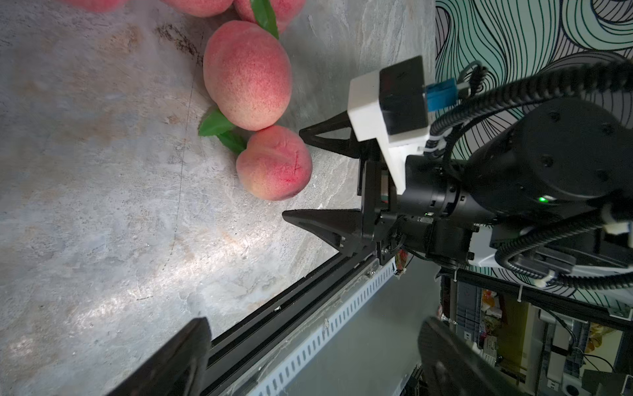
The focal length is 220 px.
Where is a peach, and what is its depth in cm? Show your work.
Pixel: (275, 161)
Edges: (255, 196), (296, 134)
Size in pixels = √((296 - 255)² + (196 - 134)²) = 74 px
Physical size ≈ 7.0 cm
Distance from the camera = focal length · physical size / size in pixels = 220 · 7.0 / 74 = 20.8 cm
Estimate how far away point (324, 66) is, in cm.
32.1
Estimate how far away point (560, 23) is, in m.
0.47
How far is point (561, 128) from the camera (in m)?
0.14
